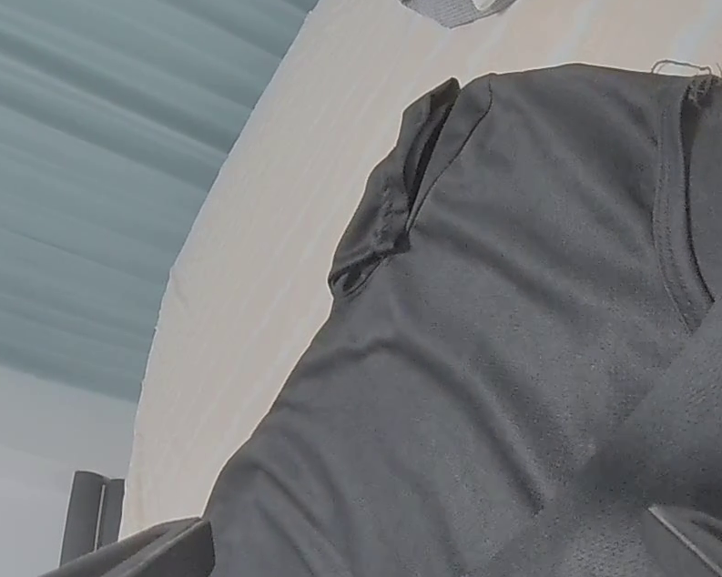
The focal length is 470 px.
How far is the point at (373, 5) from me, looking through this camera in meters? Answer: 0.58 m
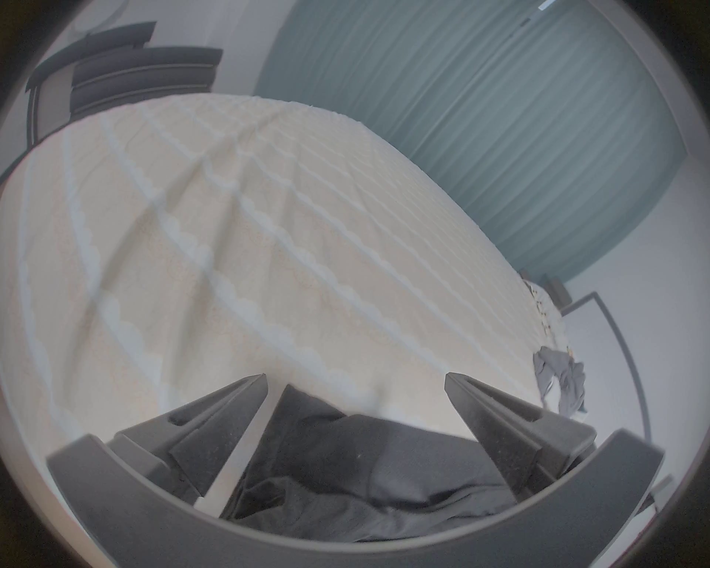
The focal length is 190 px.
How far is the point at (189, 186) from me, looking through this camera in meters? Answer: 0.14 m
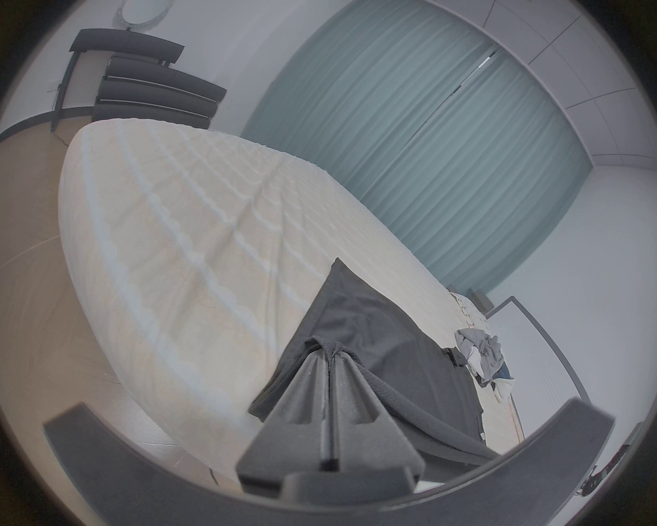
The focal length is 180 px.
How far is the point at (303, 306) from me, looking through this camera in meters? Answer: 0.23 m
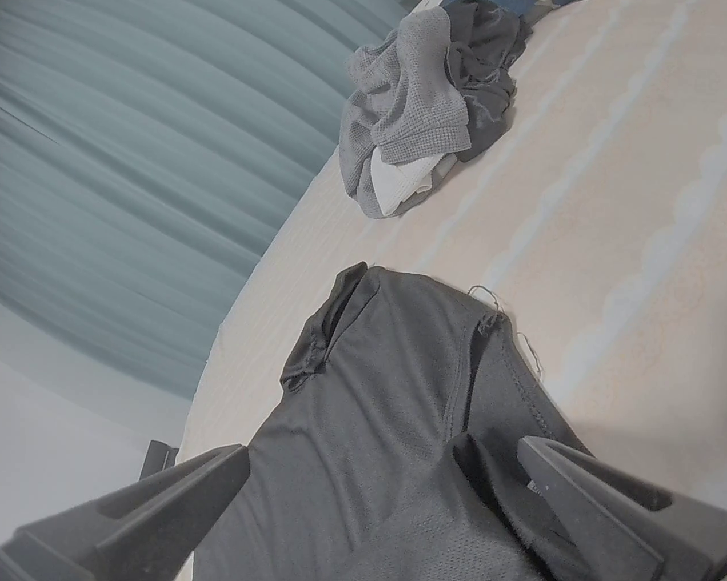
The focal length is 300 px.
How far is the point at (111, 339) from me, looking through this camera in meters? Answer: 1.87 m
